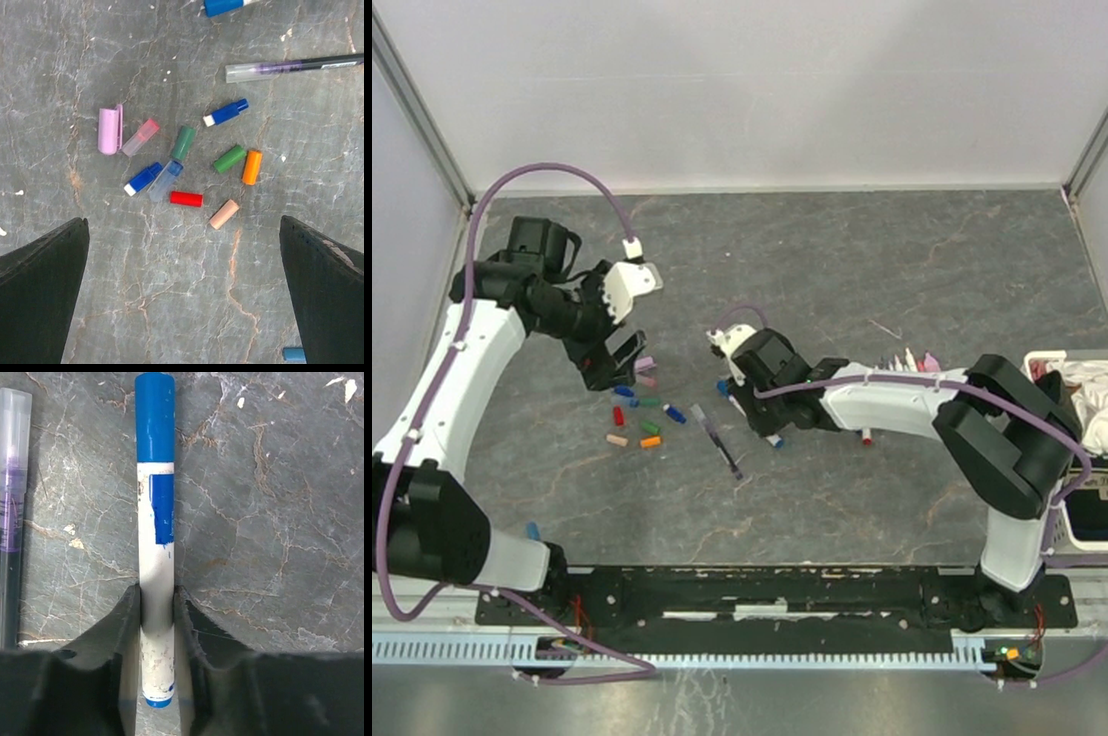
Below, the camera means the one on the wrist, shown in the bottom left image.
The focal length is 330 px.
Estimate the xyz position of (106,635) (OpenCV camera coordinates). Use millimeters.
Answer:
(-20, 22, 87)

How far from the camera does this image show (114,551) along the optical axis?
0.147 m

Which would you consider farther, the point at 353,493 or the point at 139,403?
the point at 353,493

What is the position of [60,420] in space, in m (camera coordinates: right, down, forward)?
(-0.050, -0.055, 0.132)

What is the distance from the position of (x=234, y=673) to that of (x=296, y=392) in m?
0.127

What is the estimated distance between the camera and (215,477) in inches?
5.49

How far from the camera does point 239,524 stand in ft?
0.476

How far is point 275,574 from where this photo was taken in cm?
15.2

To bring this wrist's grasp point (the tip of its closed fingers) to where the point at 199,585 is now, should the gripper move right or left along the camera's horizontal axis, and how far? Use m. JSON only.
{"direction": "right", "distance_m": 0.019}

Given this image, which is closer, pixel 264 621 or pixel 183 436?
pixel 183 436

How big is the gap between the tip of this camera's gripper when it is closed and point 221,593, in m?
0.029

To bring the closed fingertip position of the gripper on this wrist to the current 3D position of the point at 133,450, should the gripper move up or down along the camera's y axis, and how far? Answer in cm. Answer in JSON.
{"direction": "up", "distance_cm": 6.0}

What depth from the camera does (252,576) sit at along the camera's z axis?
152 mm

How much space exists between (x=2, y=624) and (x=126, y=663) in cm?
10.9

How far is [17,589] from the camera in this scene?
0.146 metres

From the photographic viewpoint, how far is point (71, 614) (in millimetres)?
155

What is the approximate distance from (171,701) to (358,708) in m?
0.152

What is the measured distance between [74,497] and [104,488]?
14 mm

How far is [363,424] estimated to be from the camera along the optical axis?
0.135 m

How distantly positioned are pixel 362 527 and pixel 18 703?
0.152 m

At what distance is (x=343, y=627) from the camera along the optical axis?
16.0 cm

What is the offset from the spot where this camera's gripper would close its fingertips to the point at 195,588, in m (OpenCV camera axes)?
(0.017, -0.001, 0.004)

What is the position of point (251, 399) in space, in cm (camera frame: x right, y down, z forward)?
(2.7, -6.1, 13.2)
